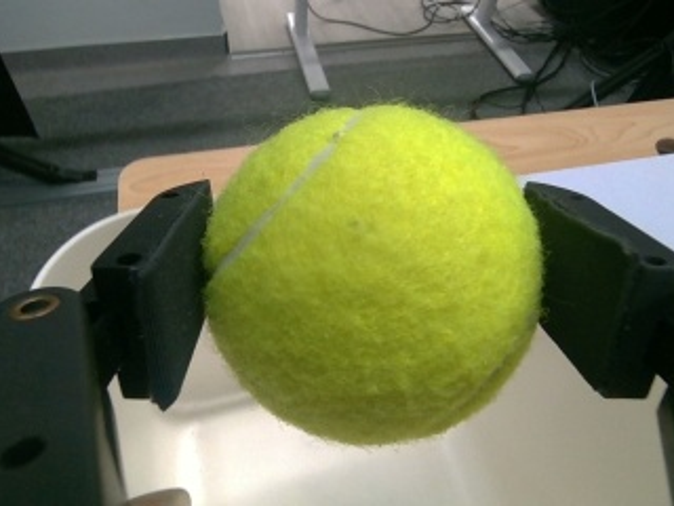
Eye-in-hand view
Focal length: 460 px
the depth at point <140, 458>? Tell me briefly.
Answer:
Depth: 0.22 meters.
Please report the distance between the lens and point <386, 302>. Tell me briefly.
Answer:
0.07 meters from the camera.
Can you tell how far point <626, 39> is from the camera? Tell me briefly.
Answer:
Maybe 1.59 meters.
